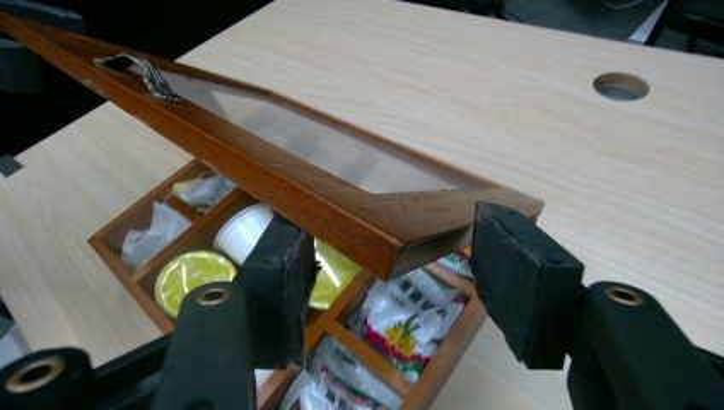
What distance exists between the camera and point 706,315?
229 millimetres

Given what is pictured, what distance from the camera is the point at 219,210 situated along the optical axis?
0.910ft

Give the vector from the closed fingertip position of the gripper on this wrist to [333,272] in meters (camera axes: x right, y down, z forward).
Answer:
(-0.026, 0.034, 0.126)

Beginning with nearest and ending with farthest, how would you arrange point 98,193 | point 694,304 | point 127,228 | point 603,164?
1. point 694,304
2. point 127,228
3. point 603,164
4. point 98,193

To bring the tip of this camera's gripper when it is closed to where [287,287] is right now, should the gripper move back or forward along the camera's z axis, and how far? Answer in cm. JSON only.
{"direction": "back", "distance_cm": 4.3}

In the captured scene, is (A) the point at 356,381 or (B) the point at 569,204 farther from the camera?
(B) the point at 569,204

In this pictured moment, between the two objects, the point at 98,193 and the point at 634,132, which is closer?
the point at 634,132

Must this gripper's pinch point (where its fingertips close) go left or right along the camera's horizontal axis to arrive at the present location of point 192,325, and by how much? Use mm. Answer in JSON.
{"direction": "left", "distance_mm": 35}

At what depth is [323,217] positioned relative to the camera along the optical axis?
0.258 feet

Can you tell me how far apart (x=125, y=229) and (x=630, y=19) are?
6.435 ft

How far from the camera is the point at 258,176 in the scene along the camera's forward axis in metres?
0.091

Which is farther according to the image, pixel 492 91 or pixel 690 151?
pixel 492 91

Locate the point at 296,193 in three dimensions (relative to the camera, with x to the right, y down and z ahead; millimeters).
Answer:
(-14, -3, 83)

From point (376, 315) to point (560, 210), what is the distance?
178 millimetres

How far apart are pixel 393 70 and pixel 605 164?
0.251m

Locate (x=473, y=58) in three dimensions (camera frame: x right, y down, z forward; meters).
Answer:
(0.135, -0.175, 0.440)

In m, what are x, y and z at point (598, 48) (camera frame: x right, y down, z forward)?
(0.269, -0.178, 0.416)

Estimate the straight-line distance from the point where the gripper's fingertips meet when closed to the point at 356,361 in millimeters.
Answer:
118

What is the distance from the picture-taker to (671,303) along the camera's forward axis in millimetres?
237

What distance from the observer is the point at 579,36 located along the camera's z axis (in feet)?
1.434

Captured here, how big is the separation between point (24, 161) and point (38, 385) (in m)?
0.539

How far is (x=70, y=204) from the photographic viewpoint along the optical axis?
1.260ft

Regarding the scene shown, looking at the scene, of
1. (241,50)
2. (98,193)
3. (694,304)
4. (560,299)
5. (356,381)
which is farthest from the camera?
(241,50)

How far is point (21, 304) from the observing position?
0.313 meters

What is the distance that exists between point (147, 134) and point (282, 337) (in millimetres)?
458

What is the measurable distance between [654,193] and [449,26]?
330 mm

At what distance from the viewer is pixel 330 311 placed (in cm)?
21.1
